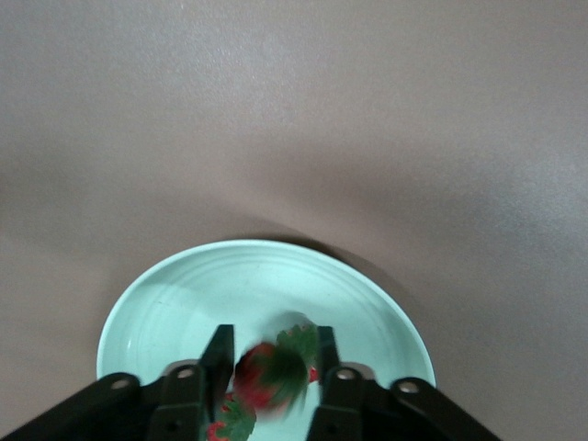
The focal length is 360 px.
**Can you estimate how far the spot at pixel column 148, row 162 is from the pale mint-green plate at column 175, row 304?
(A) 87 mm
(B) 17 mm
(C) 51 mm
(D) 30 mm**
(A) 87 mm

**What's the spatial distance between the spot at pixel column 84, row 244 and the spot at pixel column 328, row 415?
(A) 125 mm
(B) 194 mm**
(B) 194 mm

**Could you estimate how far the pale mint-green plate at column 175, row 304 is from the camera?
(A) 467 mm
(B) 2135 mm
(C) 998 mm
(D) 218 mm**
(D) 218 mm

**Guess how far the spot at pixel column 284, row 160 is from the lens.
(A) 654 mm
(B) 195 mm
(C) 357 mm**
(B) 195 mm

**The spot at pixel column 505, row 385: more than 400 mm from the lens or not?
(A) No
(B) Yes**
(A) No

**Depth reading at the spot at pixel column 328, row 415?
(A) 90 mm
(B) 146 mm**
(A) 90 mm

